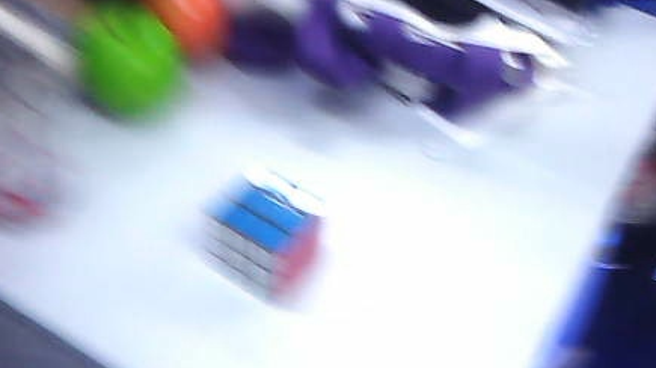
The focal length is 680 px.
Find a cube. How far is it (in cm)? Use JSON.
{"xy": [263, 228], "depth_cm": 43.1}
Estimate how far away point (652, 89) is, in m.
0.671
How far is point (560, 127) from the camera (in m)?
0.616
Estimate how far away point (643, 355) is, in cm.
103.8
